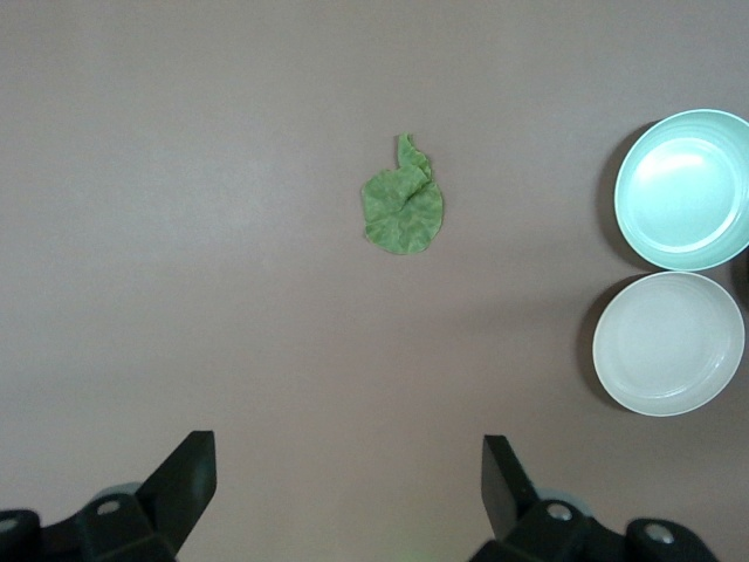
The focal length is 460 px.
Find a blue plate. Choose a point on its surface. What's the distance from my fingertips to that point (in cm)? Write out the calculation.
Where the fingertips would meet: pixel (349, 457), depth ≈ 16.4 cm
Blue plate: pixel (682, 182), depth ≈ 57.5 cm
Ahead = object depth - fingertip depth = 57.5 - 16.4 = 41.1 cm
Right of the fingertips ≈ 40.0 cm
Down from the fingertips ≈ -19.5 cm
Distance = √(ahead² + right² + down²) = √(41.1² + 40.0² + (-19.5)²) = 60.6 cm
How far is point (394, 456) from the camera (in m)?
0.648
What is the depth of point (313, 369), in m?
0.628
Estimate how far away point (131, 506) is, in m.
0.105
